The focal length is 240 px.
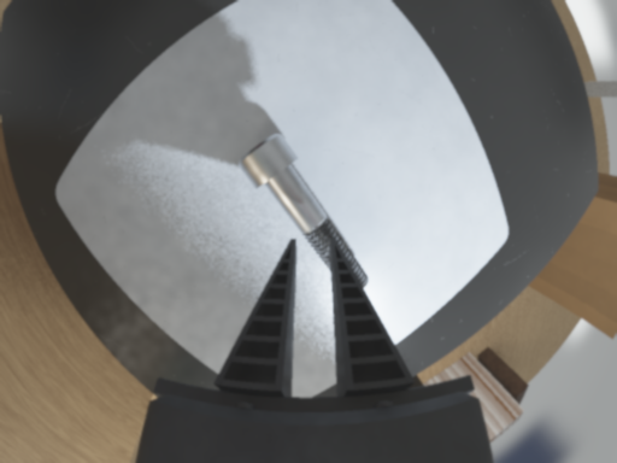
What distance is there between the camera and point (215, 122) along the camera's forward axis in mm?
139

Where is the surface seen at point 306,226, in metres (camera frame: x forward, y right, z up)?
(0.142, -0.001, 0.003)

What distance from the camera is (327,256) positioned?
0.494ft

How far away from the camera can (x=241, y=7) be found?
0.382ft

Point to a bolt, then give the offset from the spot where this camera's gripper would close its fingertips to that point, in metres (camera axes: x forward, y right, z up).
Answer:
(294,197), offset (0.015, -0.010, 0.026)

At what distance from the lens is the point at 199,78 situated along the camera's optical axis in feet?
0.422

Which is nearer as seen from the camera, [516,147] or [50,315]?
[516,147]

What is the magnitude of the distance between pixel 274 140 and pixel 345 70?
0.079m

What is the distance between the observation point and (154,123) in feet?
0.431

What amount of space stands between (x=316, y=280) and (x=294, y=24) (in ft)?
0.620

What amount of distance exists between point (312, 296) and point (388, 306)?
7.0 centimetres

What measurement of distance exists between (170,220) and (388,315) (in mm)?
193

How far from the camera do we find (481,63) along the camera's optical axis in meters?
0.151

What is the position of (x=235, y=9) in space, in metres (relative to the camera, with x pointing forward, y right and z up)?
(0.116, -0.052, 0.158)

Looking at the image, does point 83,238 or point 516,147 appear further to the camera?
point 516,147

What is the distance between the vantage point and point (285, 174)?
131 mm

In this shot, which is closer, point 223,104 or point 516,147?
point 223,104

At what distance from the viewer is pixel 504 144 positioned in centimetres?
17.6
